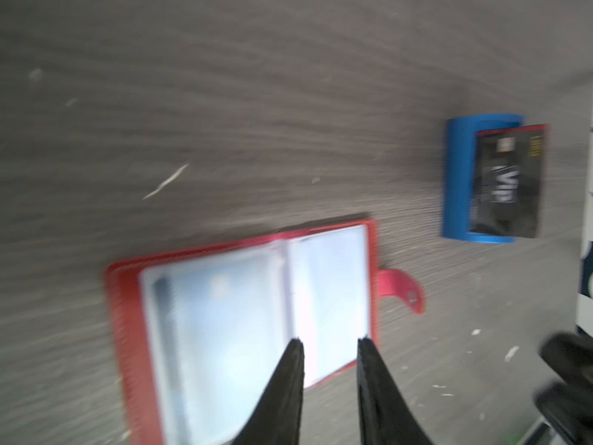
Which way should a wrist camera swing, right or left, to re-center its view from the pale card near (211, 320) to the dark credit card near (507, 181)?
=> Right.
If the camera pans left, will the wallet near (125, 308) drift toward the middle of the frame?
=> Yes.
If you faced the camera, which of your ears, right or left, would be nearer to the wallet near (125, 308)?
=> Right.
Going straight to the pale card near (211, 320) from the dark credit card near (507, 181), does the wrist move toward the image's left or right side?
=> Left.
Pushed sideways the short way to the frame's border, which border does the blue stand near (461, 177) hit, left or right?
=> Right.
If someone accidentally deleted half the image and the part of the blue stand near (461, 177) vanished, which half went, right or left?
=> Right.
